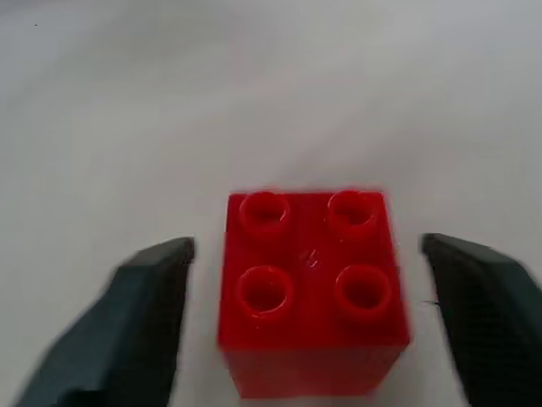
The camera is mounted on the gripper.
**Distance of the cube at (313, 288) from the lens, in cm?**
Its depth is about 8.0 cm.

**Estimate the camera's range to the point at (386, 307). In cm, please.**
Depth: 7.4 cm.

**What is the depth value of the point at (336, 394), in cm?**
I'd say 9.5 cm.

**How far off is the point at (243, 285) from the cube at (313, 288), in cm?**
Straight line: 1.4 cm.

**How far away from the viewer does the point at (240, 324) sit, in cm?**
Roughly 7.5 cm from the viewpoint.

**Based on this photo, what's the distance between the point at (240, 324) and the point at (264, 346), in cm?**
Best guess: 0.6 cm.

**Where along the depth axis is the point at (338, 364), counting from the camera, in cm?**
Its depth is about 8.0 cm.

